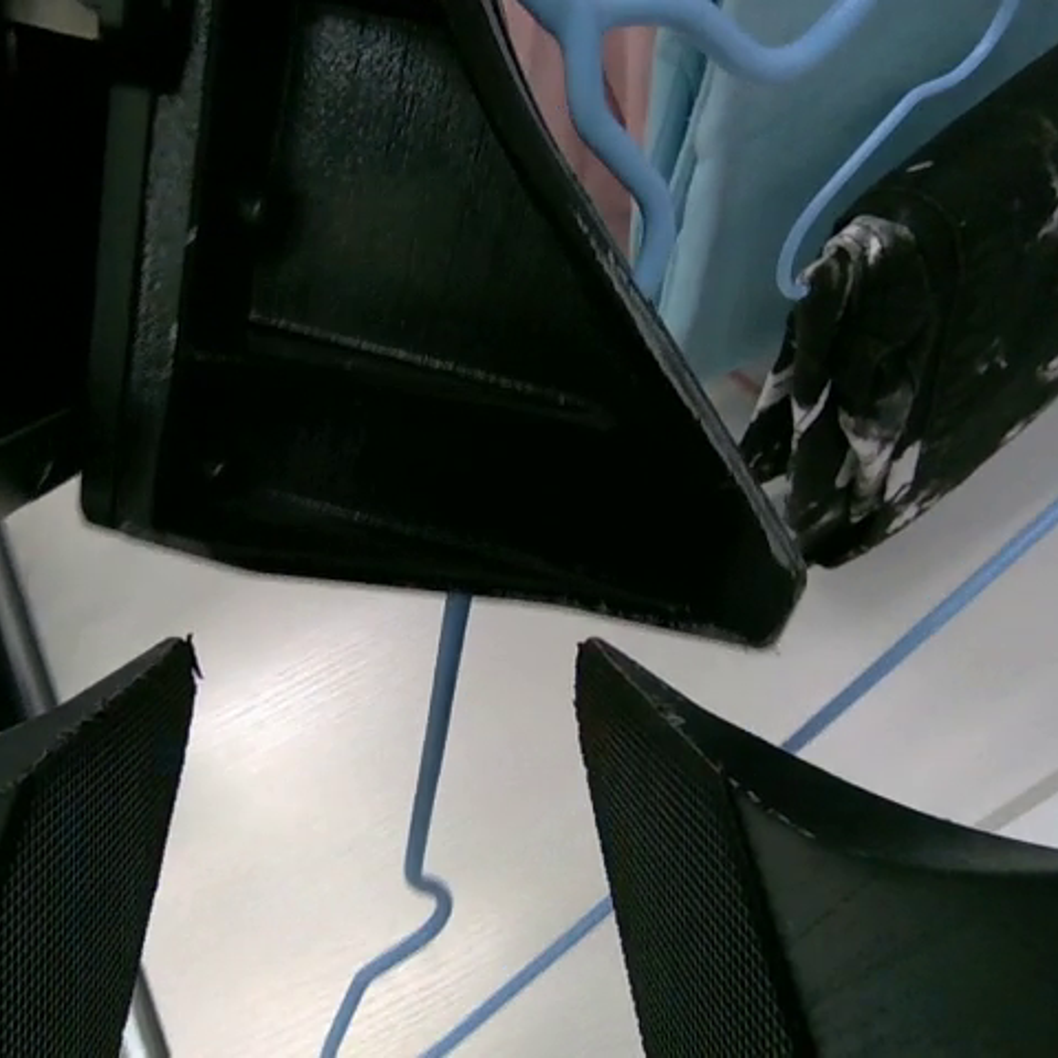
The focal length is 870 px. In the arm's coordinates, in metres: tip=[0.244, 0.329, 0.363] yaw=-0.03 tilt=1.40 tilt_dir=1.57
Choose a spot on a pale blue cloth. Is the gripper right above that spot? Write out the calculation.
Pale blue cloth: pixel (799, 133)
Where the gripper would land: (379, 653)
Offset right in the image: about 0.148 m
Offset up in the image: about 0.248 m
Image right, in the arm's axes = (cos(yaw), sin(yaw)) = (cos(-0.03), sin(-0.03)) = (1.000, -0.030)
Image up, in the arm's axes = (-sin(yaw), cos(yaw)) = (0.030, 1.000)
Move = offset right * image right + offset up * image up = 0.148 * (1.000, -0.030) + 0.248 * (0.030, 1.000) = (0.155, 0.244) m
Target = tip + move = (0.244, 0.329) + (0.155, 0.244) = (0.399, 0.573) m
Length of the move = sqrt(0.155^2 + 0.244^2) = 0.289 m
Lined up (within 0.02 m)? 0.289 >= 0.02, so no
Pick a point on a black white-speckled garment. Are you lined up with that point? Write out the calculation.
Black white-speckled garment: pixel (931, 375)
Where the gripper would land: (379, 653)
Offset right in the image: about 0.168 m
Offset up in the image: about 0.133 m
Image right, in the arm's axes = (cos(yaw), sin(yaw)) = (cos(-0.03), sin(-0.03)) = (1.000, -0.030)
Image up, in the arm's axes = (-sin(yaw), cos(yaw)) = (0.030, 1.000)
Move = offset right * image right + offset up * image up = 0.168 * (1.000, -0.030) + 0.133 * (0.030, 1.000) = (0.172, 0.128) m
Target = tip + move = (0.244, 0.329) + (0.172, 0.128) = (0.416, 0.457) m
Length of the move = sqrt(0.172^2 + 0.128^2) = 0.214 m
Lined up (within 0.02 m)? 0.214 >= 0.02, so no
